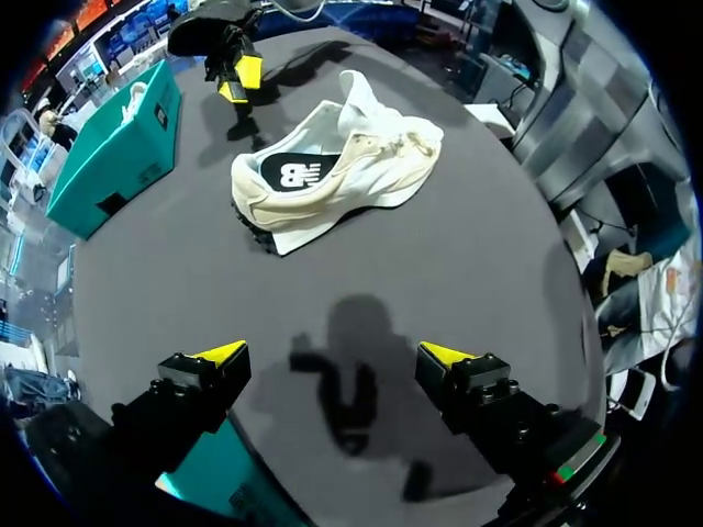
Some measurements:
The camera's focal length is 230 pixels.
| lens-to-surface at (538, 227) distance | 11.6 inches. |
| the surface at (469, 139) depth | 13.6 inches. |
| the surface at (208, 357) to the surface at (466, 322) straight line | 10.6 inches. |
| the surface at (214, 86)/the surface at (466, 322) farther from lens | The surface at (214, 86). |
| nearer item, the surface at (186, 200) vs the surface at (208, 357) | The surface at (208, 357). |
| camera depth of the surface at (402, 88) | 15.4 inches. |
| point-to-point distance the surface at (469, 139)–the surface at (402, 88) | 7.5 inches. |
